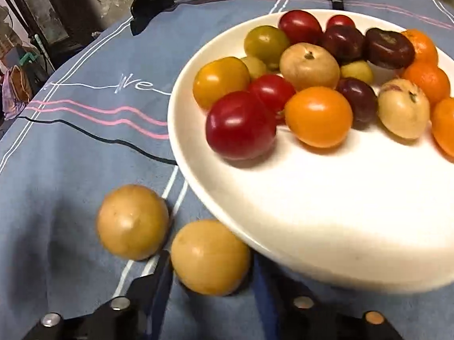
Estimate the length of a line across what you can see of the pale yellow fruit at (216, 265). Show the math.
Actual span ≈ 3.7 cm
Opposite edges: (178, 232), (238, 285)
Apparent span = √((238 − 178)² + (285 − 232)²) = 80 px
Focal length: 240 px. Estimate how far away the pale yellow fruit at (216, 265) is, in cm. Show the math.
Distance = focal length × actual span ÷ apparent span = 240 × 3.7 ÷ 80 = 11.1 cm
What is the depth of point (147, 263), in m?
0.14
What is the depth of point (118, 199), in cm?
13.1
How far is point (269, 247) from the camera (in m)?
0.09
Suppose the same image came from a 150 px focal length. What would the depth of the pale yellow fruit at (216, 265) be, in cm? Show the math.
Distance = focal length × actual span ÷ apparent span = 150 × 3.7 ÷ 80 = 6.9 cm
